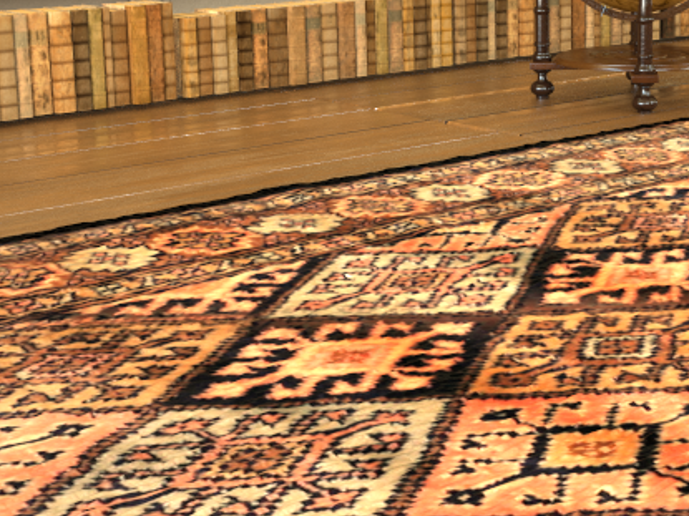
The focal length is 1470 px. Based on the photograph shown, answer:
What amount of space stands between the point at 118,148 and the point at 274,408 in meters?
3.74

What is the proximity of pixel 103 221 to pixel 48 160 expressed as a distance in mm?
1468

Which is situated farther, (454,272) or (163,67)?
(163,67)

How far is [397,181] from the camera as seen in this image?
19.6ft

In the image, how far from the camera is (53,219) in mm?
5637

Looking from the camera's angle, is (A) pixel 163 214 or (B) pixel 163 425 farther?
(A) pixel 163 214

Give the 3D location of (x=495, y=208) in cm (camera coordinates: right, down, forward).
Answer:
(56, -18, 544)

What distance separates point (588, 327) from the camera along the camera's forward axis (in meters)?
4.01

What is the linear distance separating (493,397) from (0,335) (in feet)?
4.75

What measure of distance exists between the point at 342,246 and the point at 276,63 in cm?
381

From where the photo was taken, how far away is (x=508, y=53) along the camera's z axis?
9.71m

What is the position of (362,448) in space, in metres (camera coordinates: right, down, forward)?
(0.04, 0.41, 3.24)

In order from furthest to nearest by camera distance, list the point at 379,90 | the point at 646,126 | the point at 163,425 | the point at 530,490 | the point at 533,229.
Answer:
the point at 379,90
the point at 646,126
the point at 533,229
the point at 163,425
the point at 530,490

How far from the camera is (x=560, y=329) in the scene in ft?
13.2

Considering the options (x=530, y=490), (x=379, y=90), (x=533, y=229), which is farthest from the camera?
(x=379, y=90)

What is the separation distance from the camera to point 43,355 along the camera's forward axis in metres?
3.97

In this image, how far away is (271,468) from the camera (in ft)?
10.4

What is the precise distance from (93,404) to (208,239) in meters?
1.57

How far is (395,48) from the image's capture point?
911 centimetres

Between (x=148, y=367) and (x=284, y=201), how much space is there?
1908 mm

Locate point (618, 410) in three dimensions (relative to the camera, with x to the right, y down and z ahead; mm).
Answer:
(635, 354, 3407)

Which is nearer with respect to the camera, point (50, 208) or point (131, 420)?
point (131, 420)

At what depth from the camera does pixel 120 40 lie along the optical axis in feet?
26.4
